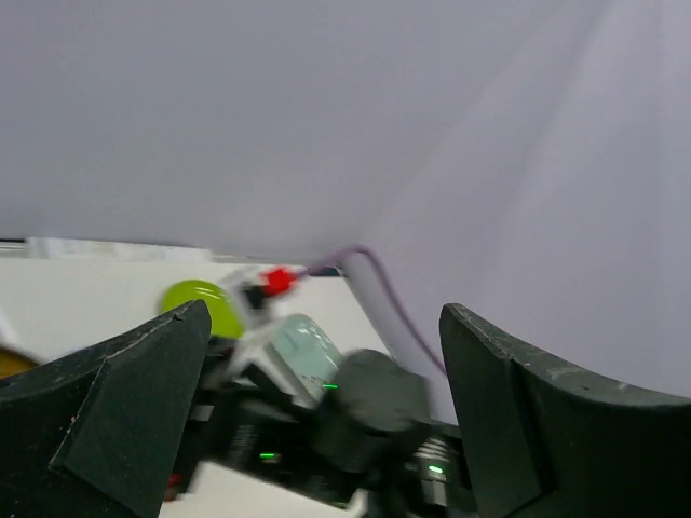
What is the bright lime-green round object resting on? A white table surface
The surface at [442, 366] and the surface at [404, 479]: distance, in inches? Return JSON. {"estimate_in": 28.4}
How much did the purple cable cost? The photo doesn't show what the cable cost, so I can't tell.
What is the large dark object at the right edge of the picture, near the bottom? A gripper finger
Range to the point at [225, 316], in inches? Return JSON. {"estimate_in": 30.7}
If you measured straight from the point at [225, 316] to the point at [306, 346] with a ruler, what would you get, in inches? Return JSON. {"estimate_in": 6.7}
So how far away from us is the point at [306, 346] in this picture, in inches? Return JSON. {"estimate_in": 33.1}
